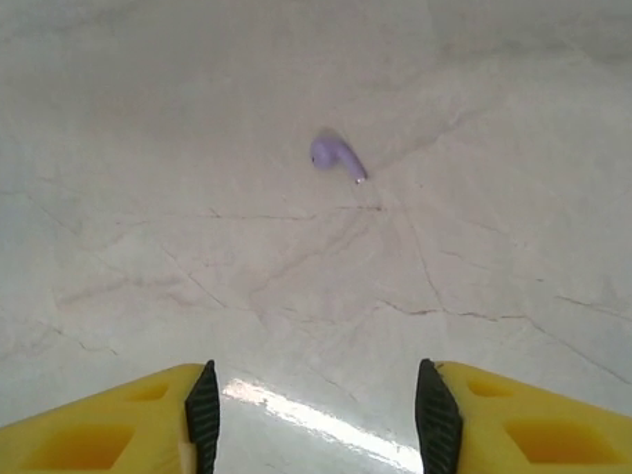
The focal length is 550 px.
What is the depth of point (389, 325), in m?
0.27
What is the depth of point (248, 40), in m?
0.31
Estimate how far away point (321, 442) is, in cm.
27.6
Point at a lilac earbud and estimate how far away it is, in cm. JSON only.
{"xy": [328, 148], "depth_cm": 28.3}
